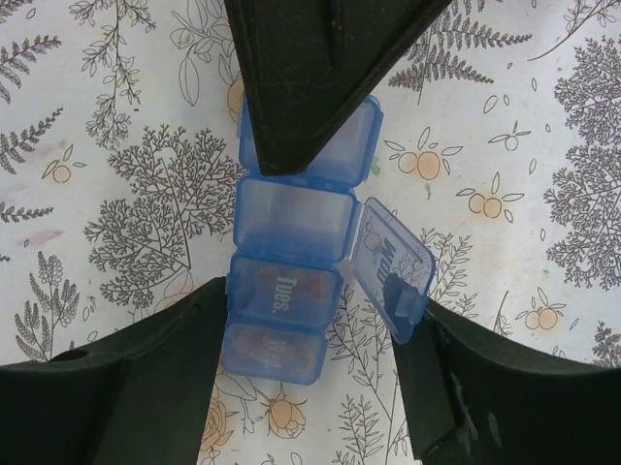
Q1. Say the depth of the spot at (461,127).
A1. About 0.175m

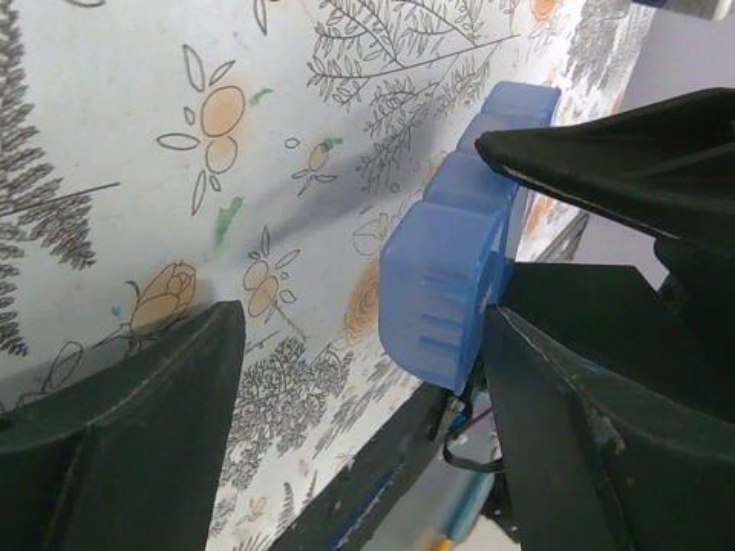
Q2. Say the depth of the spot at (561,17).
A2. About 0.307m

